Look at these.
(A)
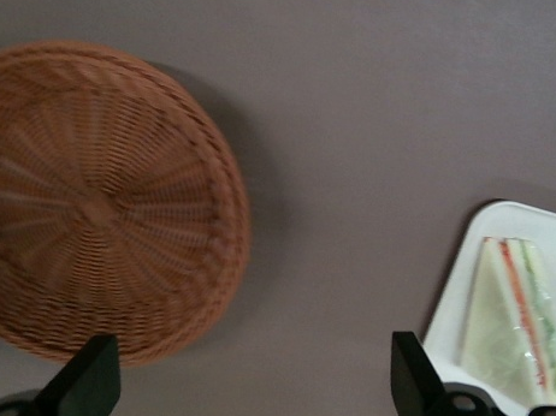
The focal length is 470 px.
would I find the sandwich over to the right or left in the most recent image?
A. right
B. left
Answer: A
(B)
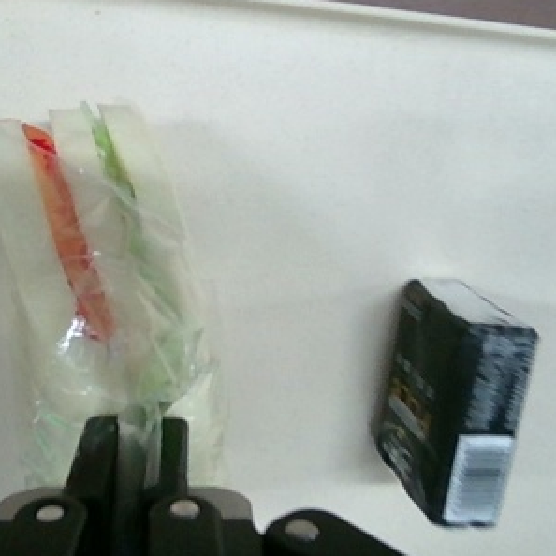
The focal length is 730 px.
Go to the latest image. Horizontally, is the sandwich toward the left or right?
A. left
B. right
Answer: A
